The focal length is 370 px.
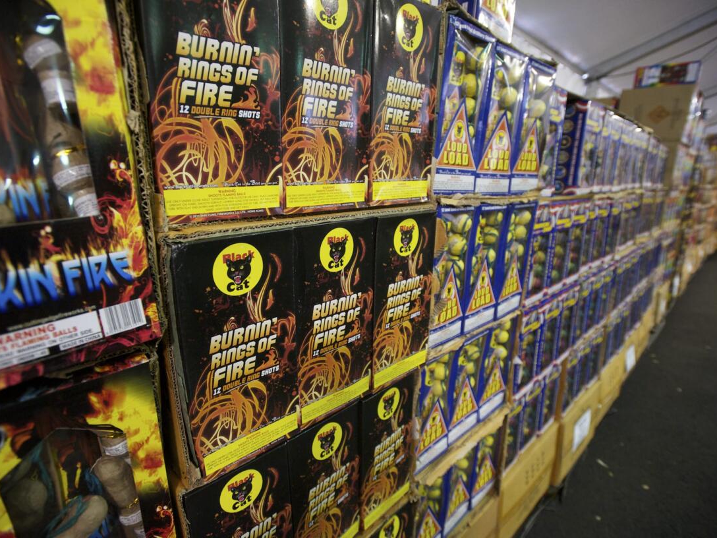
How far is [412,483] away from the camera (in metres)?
1.21

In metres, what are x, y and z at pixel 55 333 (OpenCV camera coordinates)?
(-0.37, 0.08, 0.45)

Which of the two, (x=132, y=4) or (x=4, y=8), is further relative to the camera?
(x=132, y=4)

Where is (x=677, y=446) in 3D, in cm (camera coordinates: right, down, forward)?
(246, 136, 282)

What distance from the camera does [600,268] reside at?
2.41m

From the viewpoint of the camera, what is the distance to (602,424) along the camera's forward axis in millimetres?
3045

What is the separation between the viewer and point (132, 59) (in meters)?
0.47

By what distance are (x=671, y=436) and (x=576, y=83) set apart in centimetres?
527

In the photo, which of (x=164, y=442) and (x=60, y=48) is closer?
(x=60, y=48)

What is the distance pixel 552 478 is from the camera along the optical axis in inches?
90.0

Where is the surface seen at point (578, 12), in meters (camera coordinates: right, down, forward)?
(2.40, -2.80, 4.00)

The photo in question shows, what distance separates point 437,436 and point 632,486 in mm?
2080

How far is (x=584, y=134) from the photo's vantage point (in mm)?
1774

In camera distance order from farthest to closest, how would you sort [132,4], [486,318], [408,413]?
[486,318]
[408,413]
[132,4]

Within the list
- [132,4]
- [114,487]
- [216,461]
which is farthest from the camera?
[216,461]

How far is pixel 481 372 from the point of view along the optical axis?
1.45 meters

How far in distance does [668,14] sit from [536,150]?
5.40 m

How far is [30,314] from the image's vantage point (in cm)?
43

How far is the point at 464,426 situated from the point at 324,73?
52.1 inches

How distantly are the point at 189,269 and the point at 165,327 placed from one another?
10cm

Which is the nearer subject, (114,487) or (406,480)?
(114,487)

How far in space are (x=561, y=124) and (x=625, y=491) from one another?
7.86 ft

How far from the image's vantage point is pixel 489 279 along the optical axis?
1.35m
